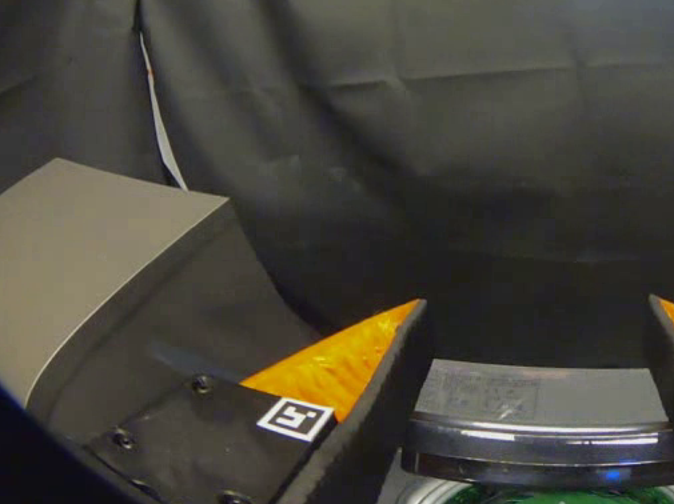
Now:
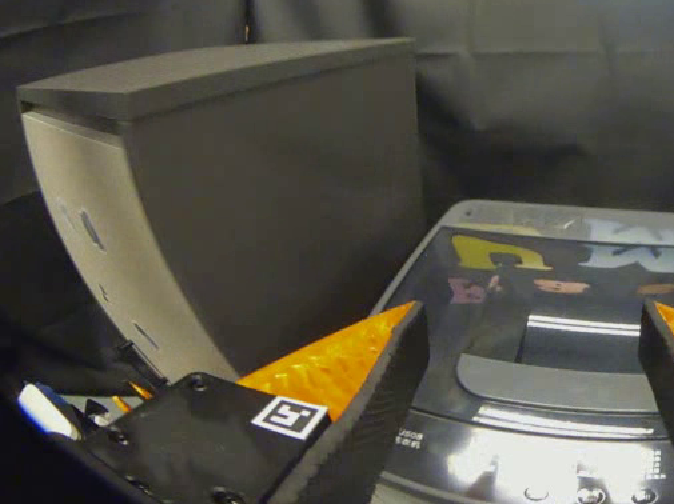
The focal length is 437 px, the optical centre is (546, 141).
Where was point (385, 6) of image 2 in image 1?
[291, 27]
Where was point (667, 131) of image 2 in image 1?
[663, 163]
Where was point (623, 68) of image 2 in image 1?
[602, 87]
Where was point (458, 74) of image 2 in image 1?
[391, 107]
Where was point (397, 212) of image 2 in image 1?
hidden
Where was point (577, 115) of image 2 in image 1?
[546, 151]
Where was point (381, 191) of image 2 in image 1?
hidden
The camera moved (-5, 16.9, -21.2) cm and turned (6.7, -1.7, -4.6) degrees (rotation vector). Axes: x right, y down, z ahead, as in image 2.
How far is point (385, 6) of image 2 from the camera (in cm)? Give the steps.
Match in image 1: (291, 27)
Lens distortion: too large to triangulate
Estimated depth ≈ 93.0 cm
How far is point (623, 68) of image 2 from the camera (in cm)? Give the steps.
Match in image 1: (602, 87)
Lens distortion: too large to triangulate
Estimated depth ≈ 91.3 cm
